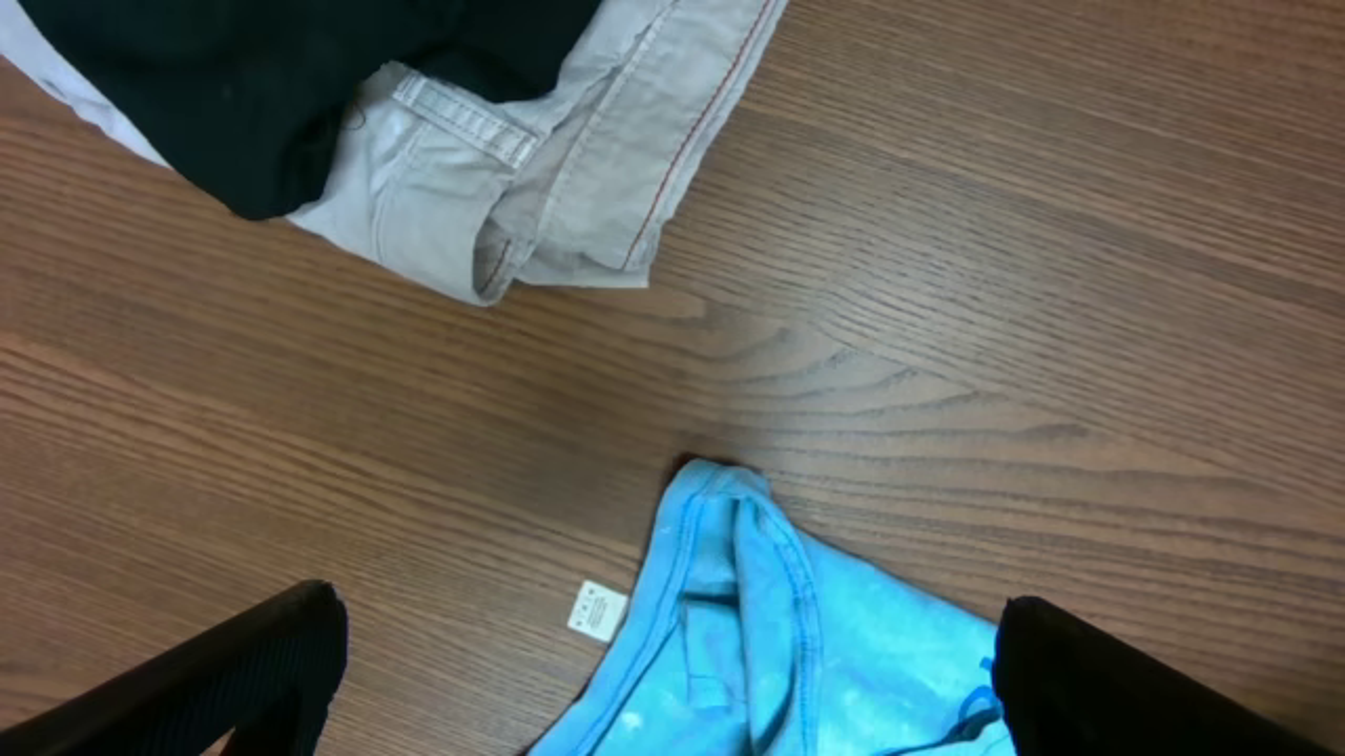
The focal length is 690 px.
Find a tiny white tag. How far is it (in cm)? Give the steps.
Position in the image: (599, 605)
Endpoints: (587, 635), (607, 589)
Span in pixels = √((607 - 587)² + (635 - 589)²) = 50 px
Physical span ≈ 2.6 cm
Distance = focal length × physical span / span in pixels = 690 × 2.6 / 50 = 35.9 cm
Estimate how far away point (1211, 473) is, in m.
0.316
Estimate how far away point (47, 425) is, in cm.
33.5
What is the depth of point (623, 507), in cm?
32.8
